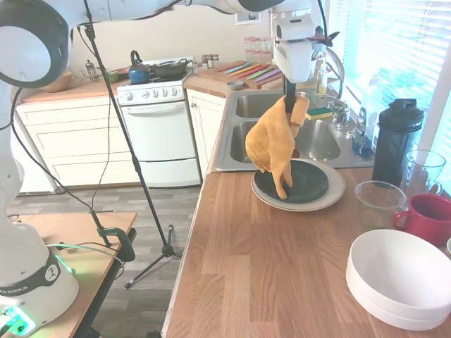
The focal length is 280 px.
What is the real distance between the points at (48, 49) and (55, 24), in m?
0.04
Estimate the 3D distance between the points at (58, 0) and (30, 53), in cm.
9.4
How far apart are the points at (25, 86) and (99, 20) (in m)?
0.16
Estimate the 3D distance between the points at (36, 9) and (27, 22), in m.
0.03
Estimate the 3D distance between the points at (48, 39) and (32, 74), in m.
0.05
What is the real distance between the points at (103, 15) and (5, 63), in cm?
15.8
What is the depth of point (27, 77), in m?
0.38
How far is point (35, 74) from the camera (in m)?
0.38
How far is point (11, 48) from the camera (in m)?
0.35
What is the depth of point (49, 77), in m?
0.39
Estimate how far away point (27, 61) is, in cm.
36.3
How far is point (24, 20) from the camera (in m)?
0.35
